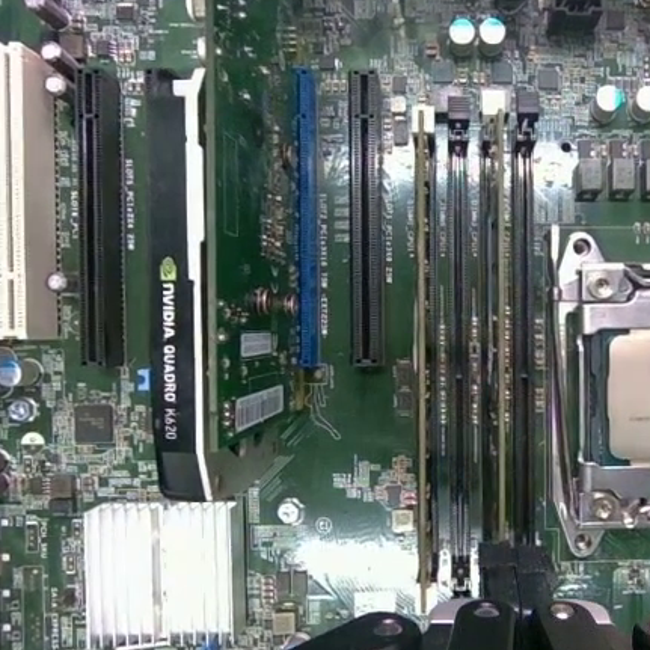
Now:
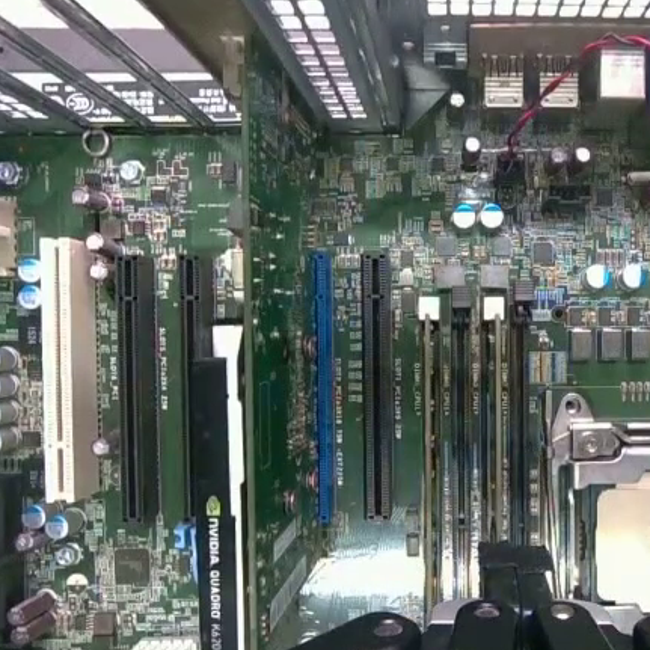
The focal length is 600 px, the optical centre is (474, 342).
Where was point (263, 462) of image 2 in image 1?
[228, 228]
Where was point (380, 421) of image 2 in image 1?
[369, 258]
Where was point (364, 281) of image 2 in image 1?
[351, 101]
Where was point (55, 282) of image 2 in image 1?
[5, 90]
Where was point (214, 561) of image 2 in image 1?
[169, 335]
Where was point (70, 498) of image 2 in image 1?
[22, 334]
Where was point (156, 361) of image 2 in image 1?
[121, 195]
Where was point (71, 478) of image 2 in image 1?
[24, 313]
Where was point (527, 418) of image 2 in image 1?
[531, 262]
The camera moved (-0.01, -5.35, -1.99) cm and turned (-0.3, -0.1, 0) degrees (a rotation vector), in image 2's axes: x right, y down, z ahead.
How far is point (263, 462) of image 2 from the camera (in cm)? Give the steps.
Same point in image 1: (228, 228)
Lens distortion: small
Without the rotation = (228, 228) rotated by (0.3, 0.1, 0) degrees = (229, 225)
Shift in y = 225 - 462 = -237 px
Pixels from centre = 225 - 342 = -117 px
Depth = (focal length * move down - pixels from centre * move ahead) / shift = (600 * (-5.35) - (-117) * (-1.99)) / (-237) = (-3210 - 232.83) / (-237) = -3442.83 / (-237) = 14.5 cm
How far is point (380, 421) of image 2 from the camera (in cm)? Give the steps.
Same point in image 1: (369, 258)
Lens distortion: small
Without the rotation = (369, 258) rotated by (0.3, 0.1, 0) degrees = (370, 255)
Shift in y = 255 - 421 = -166 px
Pixels from centre = 255 - 342 = -87 px
Depth = (focal length * move down - pixels from centre * move ahead) / shift = (600 * (-5.35) - (-87) * (-1.99)) / (-166) = (-3210 - 173.13) / (-166) = -3383.13 / (-166) = 20.4 cm
